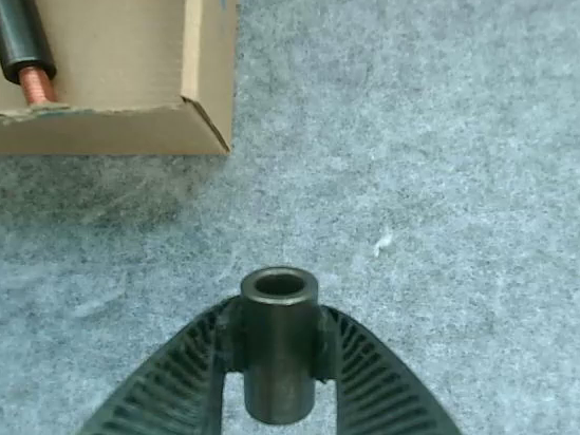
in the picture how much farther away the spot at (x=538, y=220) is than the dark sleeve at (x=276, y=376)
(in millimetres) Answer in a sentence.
From the camera, the spot at (x=538, y=220) is more distant than the dark sleeve at (x=276, y=376) by 61mm.

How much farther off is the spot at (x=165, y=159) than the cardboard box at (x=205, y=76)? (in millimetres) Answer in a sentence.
The depth of the spot at (x=165, y=159) exceeds that of the cardboard box at (x=205, y=76) by 44mm.

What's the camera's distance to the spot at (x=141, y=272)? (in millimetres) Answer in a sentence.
In camera coordinates, the spot at (x=141, y=272) has a depth of 183mm.

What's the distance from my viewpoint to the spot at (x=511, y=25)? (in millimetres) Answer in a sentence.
The estimated depth of the spot at (x=511, y=25) from the camera is 187mm.

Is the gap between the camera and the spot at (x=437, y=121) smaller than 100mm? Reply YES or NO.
NO

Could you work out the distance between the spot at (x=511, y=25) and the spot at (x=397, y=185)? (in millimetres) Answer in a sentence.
Going straight from the spot at (x=511, y=25) to the spot at (x=397, y=185) covers 79mm.

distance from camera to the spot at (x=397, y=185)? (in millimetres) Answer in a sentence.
Seen from the camera, the spot at (x=397, y=185) lies at a depth of 180mm.

